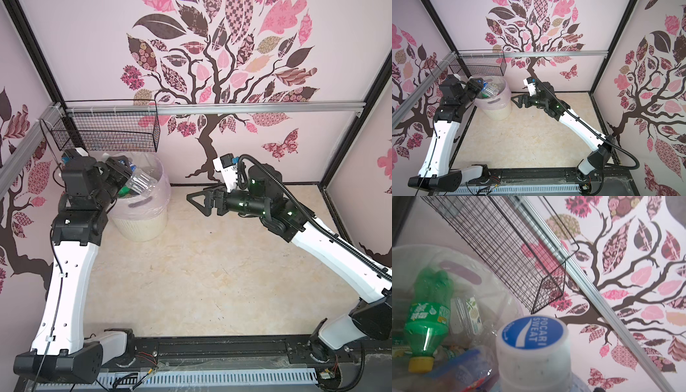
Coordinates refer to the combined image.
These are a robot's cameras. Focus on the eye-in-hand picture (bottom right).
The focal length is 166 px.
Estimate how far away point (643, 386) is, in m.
0.75
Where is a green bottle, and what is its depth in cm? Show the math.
Pixel: (428, 312)
Edges: (416, 373), (440, 270)
Size in the image = sqrt((440 - 416)^2 + (373 - 270)^2) = 106 px
Real size: about 17.4 cm
Depth = focal length * real size / size in the image = 166 * 17.4 / 106 = 27.2 cm
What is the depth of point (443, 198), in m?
0.42
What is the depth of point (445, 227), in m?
0.47
